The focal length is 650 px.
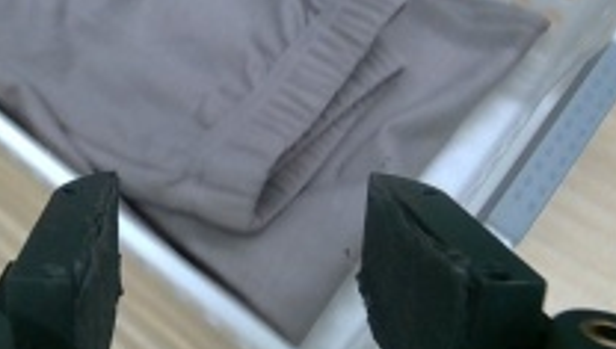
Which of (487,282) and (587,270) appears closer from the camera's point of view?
(487,282)

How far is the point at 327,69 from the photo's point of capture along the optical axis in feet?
0.869

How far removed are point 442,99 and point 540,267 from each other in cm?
7.7

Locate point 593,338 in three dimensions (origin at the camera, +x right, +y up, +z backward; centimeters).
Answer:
(2.9, -1.7, -7.3)

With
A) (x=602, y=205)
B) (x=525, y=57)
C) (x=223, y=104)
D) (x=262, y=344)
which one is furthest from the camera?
(x=525, y=57)

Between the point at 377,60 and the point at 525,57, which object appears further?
the point at 525,57

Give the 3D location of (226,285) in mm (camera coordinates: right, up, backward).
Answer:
(-30, -40, -230)

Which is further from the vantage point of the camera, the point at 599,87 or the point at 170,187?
the point at 170,187

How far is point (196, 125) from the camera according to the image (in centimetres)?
26.1

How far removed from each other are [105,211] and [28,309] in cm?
2.1

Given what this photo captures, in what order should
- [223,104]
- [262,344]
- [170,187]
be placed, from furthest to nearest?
[223,104] → [170,187] → [262,344]

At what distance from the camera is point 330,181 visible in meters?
0.249

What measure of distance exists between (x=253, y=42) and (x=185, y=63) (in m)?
0.031

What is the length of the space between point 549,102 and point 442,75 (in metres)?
0.052

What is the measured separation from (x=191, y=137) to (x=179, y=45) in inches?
1.93

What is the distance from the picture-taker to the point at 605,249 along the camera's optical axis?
27.9cm

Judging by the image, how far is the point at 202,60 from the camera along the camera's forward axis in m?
0.277

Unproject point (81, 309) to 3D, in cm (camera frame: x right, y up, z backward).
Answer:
(-2.6, -1.6, -7.1)

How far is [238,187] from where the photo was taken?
230mm

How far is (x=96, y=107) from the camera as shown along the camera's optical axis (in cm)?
26.3

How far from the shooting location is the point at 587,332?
0.074 meters

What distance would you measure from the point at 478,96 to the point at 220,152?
118mm

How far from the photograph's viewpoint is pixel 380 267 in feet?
0.323
